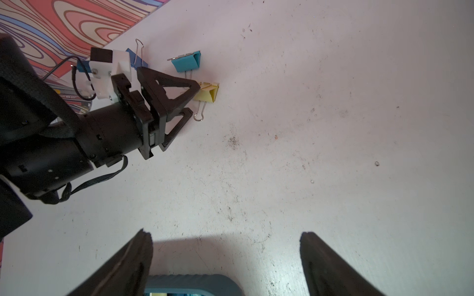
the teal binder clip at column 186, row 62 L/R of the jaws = left
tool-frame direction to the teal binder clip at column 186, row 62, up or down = up
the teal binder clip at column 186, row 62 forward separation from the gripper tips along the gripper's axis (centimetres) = 29.2
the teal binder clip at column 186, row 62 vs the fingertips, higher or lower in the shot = higher
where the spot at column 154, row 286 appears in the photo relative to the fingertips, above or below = below
